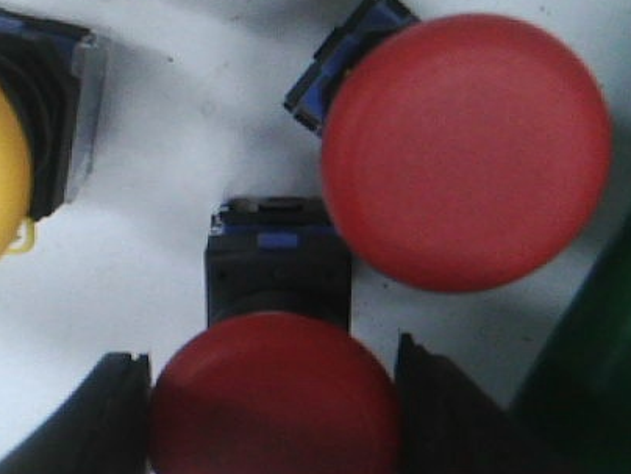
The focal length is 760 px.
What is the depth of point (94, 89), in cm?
16.3
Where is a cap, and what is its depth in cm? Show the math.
Position in the image: (467, 132)
Endpoints: (322, 152), (609, 152)
Apparent size = 609 - 322 = 287 px
Physical size ≈ 3.8 cm
Distance from the camera = focal length · physical size / apparent size = 760 · 3.8 / 287 = 10.1 cm
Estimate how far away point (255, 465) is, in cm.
11.2
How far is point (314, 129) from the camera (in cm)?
15.2
